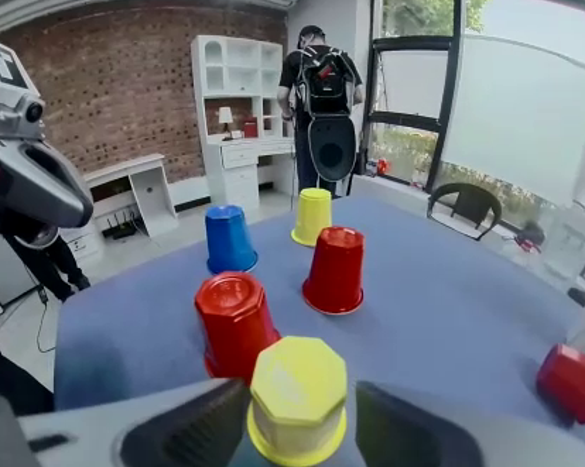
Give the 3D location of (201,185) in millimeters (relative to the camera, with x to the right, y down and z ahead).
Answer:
(-1134, -629, 2619)

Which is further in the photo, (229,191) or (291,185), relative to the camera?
(291,185)

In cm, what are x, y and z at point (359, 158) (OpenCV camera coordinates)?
(77.9, -90.4, 247.8)

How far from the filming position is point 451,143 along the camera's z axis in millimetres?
1757

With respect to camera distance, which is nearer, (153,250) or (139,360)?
(139,360)

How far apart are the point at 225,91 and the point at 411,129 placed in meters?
1.996

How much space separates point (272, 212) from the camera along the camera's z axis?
2441mm

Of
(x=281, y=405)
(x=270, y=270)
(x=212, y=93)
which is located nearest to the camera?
(x=281, y=405)

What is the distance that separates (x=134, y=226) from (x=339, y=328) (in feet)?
8.786

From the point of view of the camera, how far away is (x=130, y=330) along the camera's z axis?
0.189 m

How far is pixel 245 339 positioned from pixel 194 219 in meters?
2.455

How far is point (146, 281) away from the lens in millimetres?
266

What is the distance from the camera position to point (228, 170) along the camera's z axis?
2155 millimetres

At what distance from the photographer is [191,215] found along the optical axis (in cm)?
244.2

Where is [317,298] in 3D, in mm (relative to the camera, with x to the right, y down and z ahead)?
(27, 71, 225)

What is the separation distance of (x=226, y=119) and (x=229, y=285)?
268.3 cm

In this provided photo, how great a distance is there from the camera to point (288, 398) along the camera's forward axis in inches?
3.28

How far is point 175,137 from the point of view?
2.246 meters

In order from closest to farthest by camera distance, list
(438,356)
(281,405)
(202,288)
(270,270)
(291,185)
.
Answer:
(281,405), (202,288), (438,356), (270,270), (291,185)

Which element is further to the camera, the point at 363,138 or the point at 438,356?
the point at 363,138

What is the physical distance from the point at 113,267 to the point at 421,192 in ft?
9.905

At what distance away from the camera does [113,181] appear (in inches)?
75.61

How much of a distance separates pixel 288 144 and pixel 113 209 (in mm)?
2146
